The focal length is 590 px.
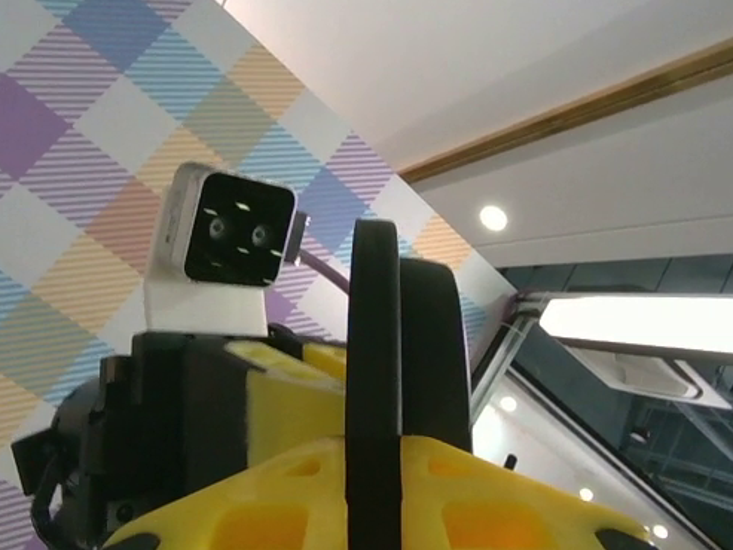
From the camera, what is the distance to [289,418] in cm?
15.1

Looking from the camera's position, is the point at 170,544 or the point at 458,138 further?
the point at 458,138

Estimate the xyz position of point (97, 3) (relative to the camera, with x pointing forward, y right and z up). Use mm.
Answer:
(679, -322, 324)

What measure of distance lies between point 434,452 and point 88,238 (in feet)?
2.262

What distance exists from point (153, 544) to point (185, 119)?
2.392 ft

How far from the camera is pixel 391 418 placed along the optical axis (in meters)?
0.090

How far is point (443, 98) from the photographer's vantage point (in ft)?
7.991

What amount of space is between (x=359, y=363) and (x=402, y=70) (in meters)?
2.473

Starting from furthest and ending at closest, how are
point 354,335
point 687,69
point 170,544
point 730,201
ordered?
point 730,201, point 687,69, point 354,335, point 170,544

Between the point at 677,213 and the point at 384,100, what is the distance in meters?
1.339

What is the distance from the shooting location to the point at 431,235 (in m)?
0.869

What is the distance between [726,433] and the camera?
4484mm

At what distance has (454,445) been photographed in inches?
4.19

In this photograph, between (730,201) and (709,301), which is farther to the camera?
(730,201)

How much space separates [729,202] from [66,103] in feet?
7.225

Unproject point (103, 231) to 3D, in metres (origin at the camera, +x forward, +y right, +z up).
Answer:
(0.689, -0.312, 0.052)

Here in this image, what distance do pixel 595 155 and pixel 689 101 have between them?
478mm

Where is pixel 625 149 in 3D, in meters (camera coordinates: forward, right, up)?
(2.105, 0.946, 0.459)

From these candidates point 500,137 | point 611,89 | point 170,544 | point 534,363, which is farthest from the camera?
point 534,363

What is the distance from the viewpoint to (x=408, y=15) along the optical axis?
208.6 centimetres

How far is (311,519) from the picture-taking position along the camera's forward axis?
68 millimetres

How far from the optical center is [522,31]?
1.887 m

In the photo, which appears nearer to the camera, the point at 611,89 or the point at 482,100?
the point at 611,89
